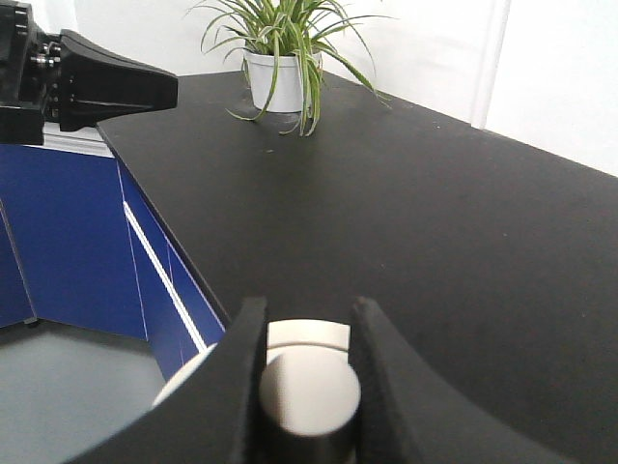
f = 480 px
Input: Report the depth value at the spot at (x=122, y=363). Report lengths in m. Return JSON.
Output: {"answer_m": 1.440}
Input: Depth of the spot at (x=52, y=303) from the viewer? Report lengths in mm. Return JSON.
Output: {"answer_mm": 1489}
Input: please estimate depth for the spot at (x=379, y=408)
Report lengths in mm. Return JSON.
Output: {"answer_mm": 87}
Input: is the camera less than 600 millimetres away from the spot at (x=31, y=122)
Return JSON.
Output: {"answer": true}
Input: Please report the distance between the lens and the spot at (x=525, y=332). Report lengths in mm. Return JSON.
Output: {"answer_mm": 519}
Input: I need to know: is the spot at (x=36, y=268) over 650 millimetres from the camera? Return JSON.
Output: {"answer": true}
